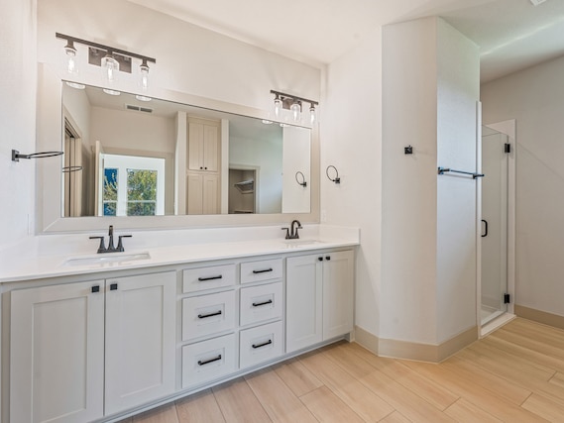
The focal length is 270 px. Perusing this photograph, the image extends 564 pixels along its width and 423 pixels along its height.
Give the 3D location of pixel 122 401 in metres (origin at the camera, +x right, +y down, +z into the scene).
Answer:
(-0.83, 0.99, 1.39)

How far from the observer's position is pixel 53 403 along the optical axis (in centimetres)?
124

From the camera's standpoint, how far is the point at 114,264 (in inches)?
56.2

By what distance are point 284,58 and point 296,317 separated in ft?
7.53

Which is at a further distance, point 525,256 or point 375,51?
point 525,256

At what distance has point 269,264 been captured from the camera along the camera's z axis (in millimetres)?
1857

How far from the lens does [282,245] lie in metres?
2.14

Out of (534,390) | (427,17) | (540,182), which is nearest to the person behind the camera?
(534,390)

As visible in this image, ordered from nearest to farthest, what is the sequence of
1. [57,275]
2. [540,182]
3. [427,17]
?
1. [57,275]
2. [427,17]
3. [540,182]

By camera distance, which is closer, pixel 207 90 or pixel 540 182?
pixel 207 90

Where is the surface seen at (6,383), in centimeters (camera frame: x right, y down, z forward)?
(-118, 74, 115)

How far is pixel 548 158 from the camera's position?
2.57 meters

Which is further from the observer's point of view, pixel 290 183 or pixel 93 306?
pixel 290 183

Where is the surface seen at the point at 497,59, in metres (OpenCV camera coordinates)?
(2.09, -1.47, 2.55)

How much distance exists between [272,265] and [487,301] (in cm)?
271

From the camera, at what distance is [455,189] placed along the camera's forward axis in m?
2.11

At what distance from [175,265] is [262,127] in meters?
1.48

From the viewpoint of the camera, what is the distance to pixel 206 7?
6.29 feet

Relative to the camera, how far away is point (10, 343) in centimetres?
115

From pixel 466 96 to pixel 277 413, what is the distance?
8.84 ft

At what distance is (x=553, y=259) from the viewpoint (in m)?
2.54

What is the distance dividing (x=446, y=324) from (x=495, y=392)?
478mm

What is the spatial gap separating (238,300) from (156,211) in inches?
35.1
